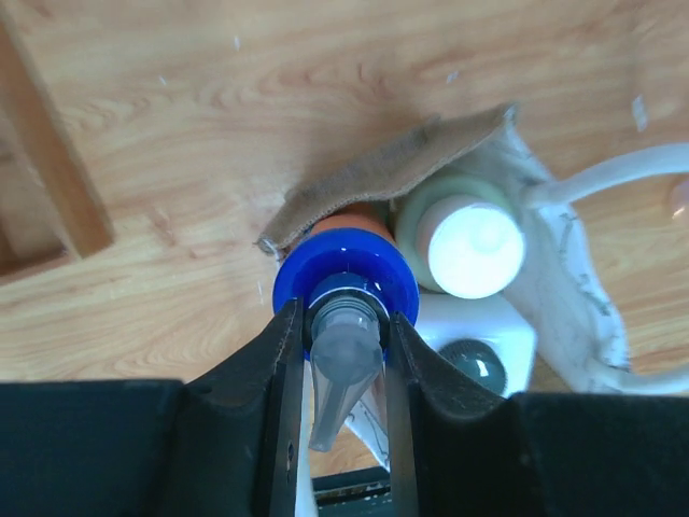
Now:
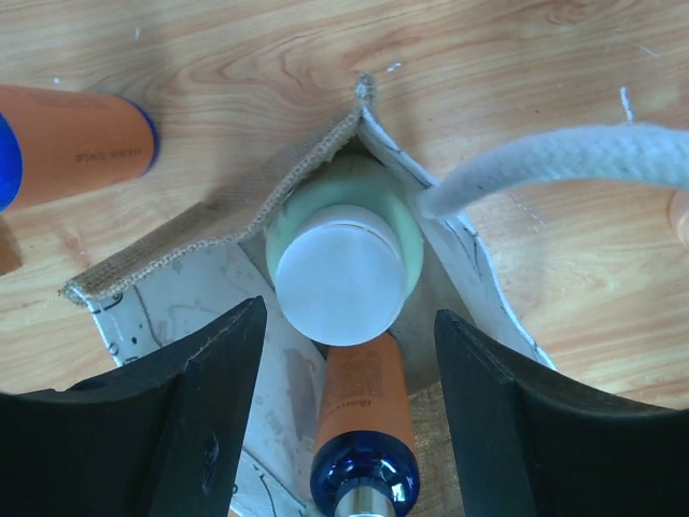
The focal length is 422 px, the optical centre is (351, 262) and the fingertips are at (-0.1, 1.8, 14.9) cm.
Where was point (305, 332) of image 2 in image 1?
[450, 289]
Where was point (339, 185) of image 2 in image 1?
[457, 178]
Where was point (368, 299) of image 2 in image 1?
[500, 262]
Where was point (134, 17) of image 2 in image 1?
[234, 27]
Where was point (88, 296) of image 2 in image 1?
[276, 246]
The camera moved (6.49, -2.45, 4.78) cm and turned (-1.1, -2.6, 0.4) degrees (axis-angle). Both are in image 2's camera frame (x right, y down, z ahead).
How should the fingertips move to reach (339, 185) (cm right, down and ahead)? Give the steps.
In image 1: (457, 178)
Lens distortion: small
Corrected for the turn = (457, 178) rotated by (1.1, 2.6, -0.4) degrees = (477, 168)
Shift in x = 477 − 339 = 138 px
Pixels from centre = 477 − 351 = 126 px
Depth = (focal length × move right − pixels from centre × move ahead) ÷ shift = (422 × 6.49 − 126 × 4.78) ÷ 138 = (2738.78 − 602.28) ÷ 138 = 2136.5 ÷ 138 = 15.5 cm
Right of the camera = (x − centre x) × depth ÷ focal length = (339 − 351) × 15.5 ÷ 422 = -0.4 cm
Down from the camera = (y − centre y) × depth ÷ focal length = (185 − 262) × 15.5 ÷ 422 = -2.8 cm
From the fingertips = (right, down, depth) − fingertips = (-0.4, -2.8, 15.5) − (-0.1, 1.8, 14.9) = (-0.3, -4.6, 0.6) cm
Would closing now pinch that exact spot? no
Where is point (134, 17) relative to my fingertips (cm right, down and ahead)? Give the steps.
In image 1: (234, 27)
Lens distortion: small
Corrected for the turn = (234, 27) rotated by (1.1, 2.6, -0.4) degrees = (252, 20)
Shift in x = 252 − 134 = 118 px
Pixels from centre = 252 − 351 = -99 px
Depth = (focal length × move right − pixels from centre × move ahead) ÷ shift = (422 × 6.49 − (-99) × 4.78) ÷ 118 = (2738.78 − (-473.22)) ÷ 118 = 3212 ÷ 118 = 27.2 cm
Right of the camera ≈ -14.2 cm
Down from the camera ≈ -16.0 cm
From the fingertips = (right, down, depth) − fingertips = (-14.2, -16.0, 27.2) − (-0.1, 1.8, 14.9) = (-14.1, -17.8, 12.3) cm
Would closing now pinch that exact spot? no
